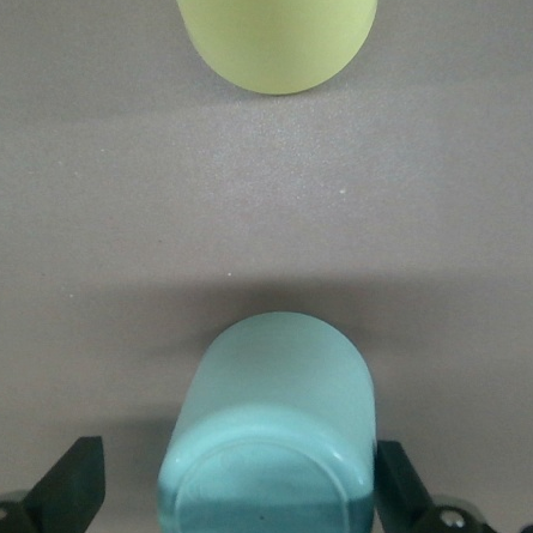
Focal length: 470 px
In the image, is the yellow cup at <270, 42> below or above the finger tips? The yellow cup at <270, 42> appears above the finger tips in the image.
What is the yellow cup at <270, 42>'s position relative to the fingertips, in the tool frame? Head 0.4 in to the right, 5.4 in up and 0.1 in back.
